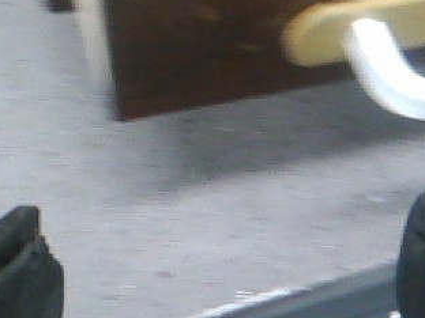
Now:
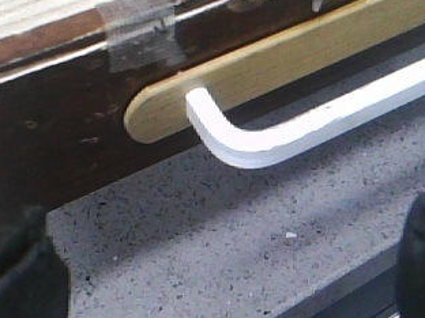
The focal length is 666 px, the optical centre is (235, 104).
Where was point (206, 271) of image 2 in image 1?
[284, 212]
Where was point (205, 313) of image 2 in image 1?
[278, 252]
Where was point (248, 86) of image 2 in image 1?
[418, 31]
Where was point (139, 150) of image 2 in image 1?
[285, 71]
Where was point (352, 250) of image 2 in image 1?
out of view
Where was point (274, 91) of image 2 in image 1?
out of view
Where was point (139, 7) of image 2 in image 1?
out of view
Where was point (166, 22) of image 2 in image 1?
out of view
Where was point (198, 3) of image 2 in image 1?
out of view
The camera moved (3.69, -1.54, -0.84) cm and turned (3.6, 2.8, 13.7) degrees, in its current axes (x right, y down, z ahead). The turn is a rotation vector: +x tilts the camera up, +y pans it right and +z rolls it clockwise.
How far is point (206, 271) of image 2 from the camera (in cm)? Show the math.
Match in image 1: (284, 212)
Lens distortion: small
Without the rotation = (284, 212) rotated by (-3.6, -2.8, -13.7) degrees = (281, 244)
Disparity in x = 281 - 206 = 75 px
Pixels from centre = 281 - 235 = 46 px
Depth = (focal length × move right - pixels from centre × move ahead) / disparity = (666 × 3.69 - 46 × (-0.84)) / 75 = (2457.54 - (-38.64)) / 75 = 2496.18 / 75 = 33.3 cm
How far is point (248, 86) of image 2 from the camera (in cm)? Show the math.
Match in image 1: (418, 31)
Lens distortion: small
Without the rotation = (418, 31) rotated by (-3.6, -2.8, -13.7) degrees = (366, 37)
Disparity in x = 366 - 248 = 118 px
Pixels from centre = 366 - 235 = 131 px
Depth = (focal length × move right - pixels from centre × move ahead) / disparity = (666 × 3.69 - 131 × (-0.84)) / 118 = (2457.54 - (-110.04)) / 118 = 2567.58 / 118 = 21.8 cm
